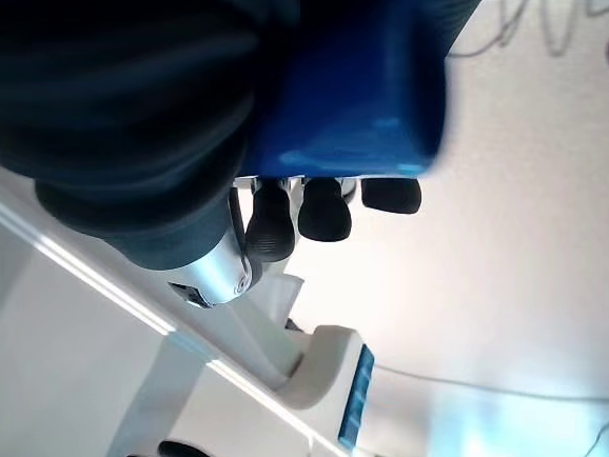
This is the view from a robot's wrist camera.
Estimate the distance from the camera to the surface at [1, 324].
It's about 12.5cm away.
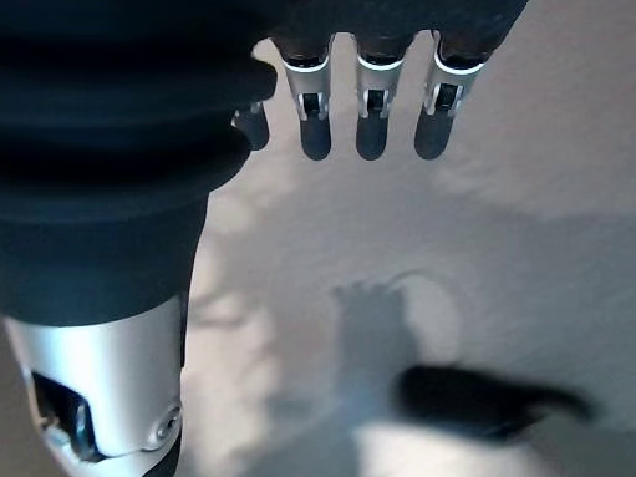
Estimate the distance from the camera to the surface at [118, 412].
It's about 10.7cm away.
